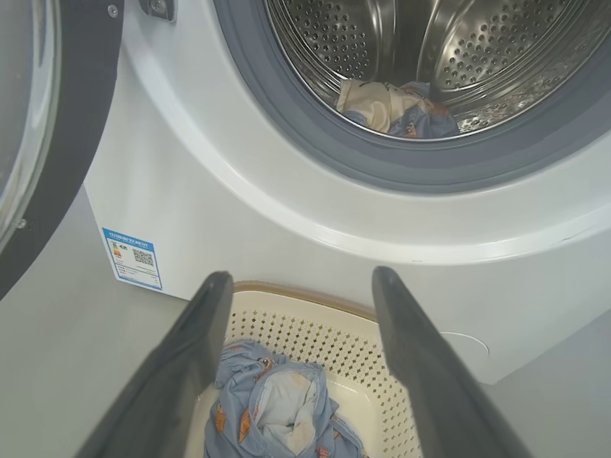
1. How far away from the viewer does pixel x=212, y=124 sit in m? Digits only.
0.299
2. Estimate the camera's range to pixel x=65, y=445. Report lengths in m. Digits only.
0.369
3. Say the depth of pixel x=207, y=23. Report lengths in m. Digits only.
0.243
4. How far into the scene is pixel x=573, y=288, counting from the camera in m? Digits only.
0.329
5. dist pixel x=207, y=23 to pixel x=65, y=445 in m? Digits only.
0.439
